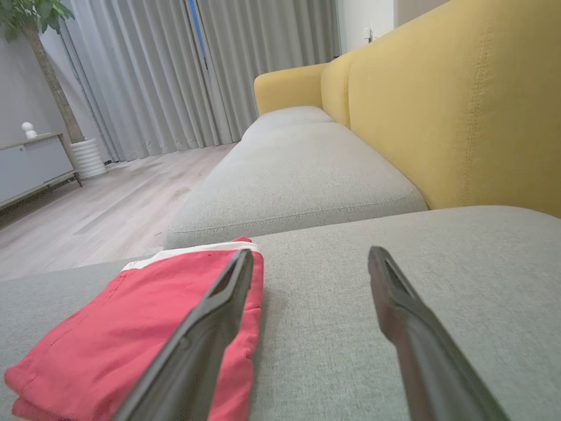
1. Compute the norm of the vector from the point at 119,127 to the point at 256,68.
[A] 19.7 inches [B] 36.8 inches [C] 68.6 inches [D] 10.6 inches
C
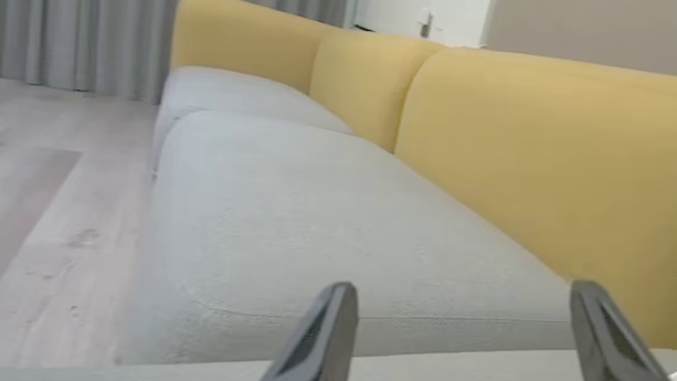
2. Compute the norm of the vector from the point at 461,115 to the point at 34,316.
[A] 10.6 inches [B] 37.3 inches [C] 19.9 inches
B
